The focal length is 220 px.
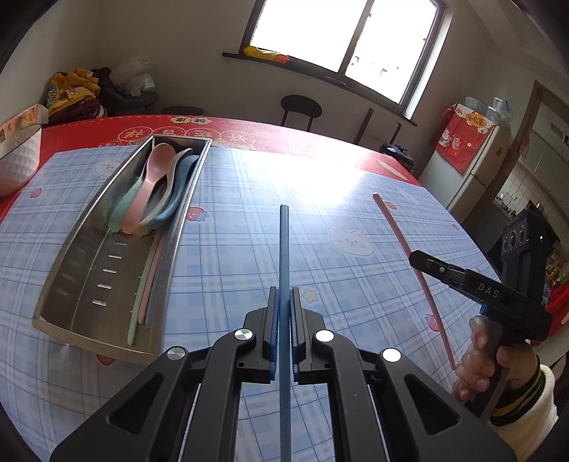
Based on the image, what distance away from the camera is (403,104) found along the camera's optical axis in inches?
55.51

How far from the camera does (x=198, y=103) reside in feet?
3.217

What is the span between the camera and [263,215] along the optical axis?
0.252 m

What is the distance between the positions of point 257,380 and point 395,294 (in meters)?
0.208

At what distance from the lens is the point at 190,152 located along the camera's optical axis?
251mm

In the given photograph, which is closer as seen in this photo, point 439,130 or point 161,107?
point 161,107

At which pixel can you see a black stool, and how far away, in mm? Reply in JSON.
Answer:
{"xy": [300, 110], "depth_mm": 1113}

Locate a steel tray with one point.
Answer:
(74,263)

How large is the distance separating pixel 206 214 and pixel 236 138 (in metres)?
0.251

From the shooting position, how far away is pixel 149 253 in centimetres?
16.5

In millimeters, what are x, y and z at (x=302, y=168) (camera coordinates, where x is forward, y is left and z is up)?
(382, -36, 122)

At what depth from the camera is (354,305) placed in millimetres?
196

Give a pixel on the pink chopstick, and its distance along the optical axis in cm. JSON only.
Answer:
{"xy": [402, 238], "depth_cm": 21.5}

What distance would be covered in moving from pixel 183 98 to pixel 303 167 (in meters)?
1.009

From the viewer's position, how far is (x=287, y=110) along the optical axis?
44.09 inches

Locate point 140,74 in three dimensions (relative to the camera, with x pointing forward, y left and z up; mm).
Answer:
(619, 638, 727)

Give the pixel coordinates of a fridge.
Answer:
(473, 167)

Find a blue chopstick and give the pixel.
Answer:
(284, 245)

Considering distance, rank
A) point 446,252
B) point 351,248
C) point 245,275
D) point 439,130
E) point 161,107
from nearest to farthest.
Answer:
point 245,275 → point 351,248 → point 446,252 → point 161,107 → point 439,130

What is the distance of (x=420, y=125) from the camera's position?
1446 millimetres

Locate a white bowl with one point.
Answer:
[17,156]

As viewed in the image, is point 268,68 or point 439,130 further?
point 439,130

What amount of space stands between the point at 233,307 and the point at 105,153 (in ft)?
1.087
